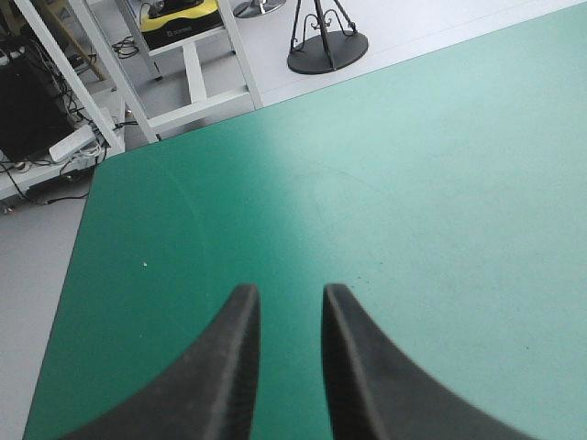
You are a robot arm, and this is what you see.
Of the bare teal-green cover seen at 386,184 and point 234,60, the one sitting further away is point 234,60.
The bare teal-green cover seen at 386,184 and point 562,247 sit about 0.210 metres from each other.
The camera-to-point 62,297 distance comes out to 0.604 metres.
